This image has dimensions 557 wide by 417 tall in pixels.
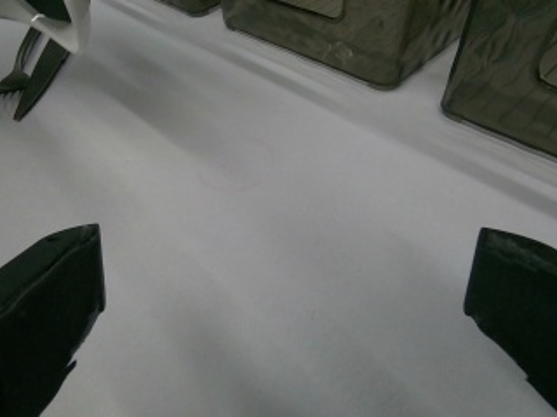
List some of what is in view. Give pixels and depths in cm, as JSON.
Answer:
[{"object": "fork", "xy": [18, 80], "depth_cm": 25.7}]

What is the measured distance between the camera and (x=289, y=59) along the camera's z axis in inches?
9.79

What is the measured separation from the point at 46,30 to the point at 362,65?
0.161m

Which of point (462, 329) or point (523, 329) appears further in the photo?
point (462, 329)

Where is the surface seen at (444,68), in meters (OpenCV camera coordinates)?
(0.096, -0.082, 0.229)

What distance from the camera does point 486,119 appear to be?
0.190 meters

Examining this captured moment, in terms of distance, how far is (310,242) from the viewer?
159 mm

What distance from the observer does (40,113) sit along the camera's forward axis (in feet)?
0.765

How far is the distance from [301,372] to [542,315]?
75mm

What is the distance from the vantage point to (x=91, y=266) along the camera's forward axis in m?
0.071

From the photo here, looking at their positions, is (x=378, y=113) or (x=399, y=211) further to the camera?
(x=378, y=113)

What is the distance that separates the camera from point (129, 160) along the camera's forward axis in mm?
199

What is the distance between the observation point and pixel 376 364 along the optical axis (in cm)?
12.7

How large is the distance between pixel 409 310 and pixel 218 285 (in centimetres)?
7.1

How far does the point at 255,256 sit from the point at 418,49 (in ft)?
0.493

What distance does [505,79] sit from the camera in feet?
0.568

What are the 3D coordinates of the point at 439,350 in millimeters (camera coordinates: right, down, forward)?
(53, 47, 129)

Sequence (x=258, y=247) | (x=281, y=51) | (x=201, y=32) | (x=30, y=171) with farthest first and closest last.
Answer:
(x=201, y=32), (x=281, y=51), (x=30, y=171), (x=258, y=247)
